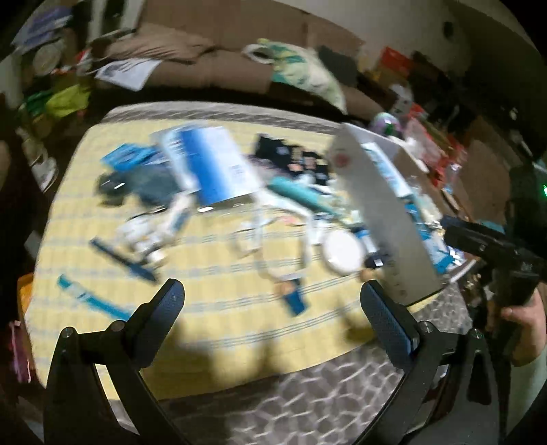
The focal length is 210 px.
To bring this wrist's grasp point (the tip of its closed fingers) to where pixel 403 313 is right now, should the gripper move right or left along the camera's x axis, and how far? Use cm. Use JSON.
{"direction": "right", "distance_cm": 5.7}

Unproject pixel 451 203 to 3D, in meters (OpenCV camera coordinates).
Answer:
(0.516, -0.052, 0.449)

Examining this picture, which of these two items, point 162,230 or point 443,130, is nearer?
point 162,230

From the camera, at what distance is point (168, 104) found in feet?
1.54

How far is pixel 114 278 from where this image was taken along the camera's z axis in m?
0.21

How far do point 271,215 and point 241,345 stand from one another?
206 mm

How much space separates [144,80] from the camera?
66.8 centimetres

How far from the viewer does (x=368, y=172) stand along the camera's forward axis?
381 mm

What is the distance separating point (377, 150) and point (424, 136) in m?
0.29

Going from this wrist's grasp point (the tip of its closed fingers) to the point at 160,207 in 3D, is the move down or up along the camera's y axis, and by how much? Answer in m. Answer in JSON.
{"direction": "up", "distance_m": 0.056}

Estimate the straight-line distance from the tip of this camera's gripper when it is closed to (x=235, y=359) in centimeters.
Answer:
15.3

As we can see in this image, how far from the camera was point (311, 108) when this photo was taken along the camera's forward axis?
1084 mm

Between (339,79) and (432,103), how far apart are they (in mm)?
1616

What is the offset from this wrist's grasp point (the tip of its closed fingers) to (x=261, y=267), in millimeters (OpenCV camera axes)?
(-15, 29, 159)

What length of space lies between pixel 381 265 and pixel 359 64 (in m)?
2.09

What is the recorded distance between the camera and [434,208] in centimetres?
39.0

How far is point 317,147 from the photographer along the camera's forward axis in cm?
53.8

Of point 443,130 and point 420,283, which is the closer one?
point 420,283

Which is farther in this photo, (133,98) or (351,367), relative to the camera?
(133,98)

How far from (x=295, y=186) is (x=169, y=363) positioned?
32.5 cm

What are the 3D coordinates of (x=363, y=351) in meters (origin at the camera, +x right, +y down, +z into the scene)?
(0.136, 0.193, 0.255)

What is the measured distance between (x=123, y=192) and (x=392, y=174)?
0.55m

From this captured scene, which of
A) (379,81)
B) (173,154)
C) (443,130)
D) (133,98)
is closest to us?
(173,154)

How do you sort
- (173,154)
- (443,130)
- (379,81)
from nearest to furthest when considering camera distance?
(173,154)
(379,81)
(443,130)

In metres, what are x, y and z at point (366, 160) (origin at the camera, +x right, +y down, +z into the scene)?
(0.187, -0.124, 0.383)

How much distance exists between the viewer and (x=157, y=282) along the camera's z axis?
22.9 cm

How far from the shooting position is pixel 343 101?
1.02m
